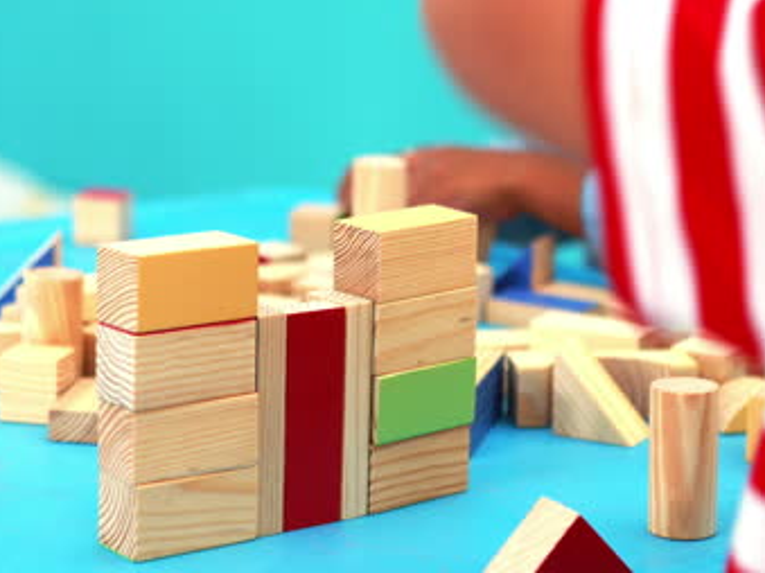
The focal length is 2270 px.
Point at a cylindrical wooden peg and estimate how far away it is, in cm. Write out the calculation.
Location: (682, 456)
Opposite edges: (682, 538), (684, 377)
Span in the image = sqrt((684 - 682)**2 + (538 - 377)**2) = 161 px
Physical span ~ 6.3 cm
Depth = focal length * physical span / span in the image = 2270 * 6.3 / 161 = 88.8 cm
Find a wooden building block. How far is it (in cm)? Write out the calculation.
Location: (271, 413)
Opposite edges: (271, 303), (271, 533)
Span in the image = 533 - 303 = 230 px
Physical span ~ 8.9 cm
Depth = focal length * physical span / span in the image = 2270 * 8.9 / 230 = 87.8 cm
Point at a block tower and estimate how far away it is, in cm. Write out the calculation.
Location: (177, 393)
Opposite edges: (174, 553), (179, 235)
Span in the image = sqrt((179 - 174)**2 + (553 - 235)**2) = 318 px
Physical span ~ 12.0 cm
Depth = focal length * physical span / span in the image = 2270 * 12.0 / 318 = 85.7 cm
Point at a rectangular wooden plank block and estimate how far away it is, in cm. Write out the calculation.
Location: (314, 413)
Opposite edges: (312, 524), (317, 303)
Span in the image = sqrt((317 - 312)**2 + (524 - 303)**2) = 221 px
Physical span ~ 8.7 cm
Depth = focal length * physical span / span in the image = 2270 * 8.7 / 221 = 89.4 cm
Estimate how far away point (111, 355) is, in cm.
85.3
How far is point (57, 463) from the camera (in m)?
0.957
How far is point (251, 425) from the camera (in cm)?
87.4
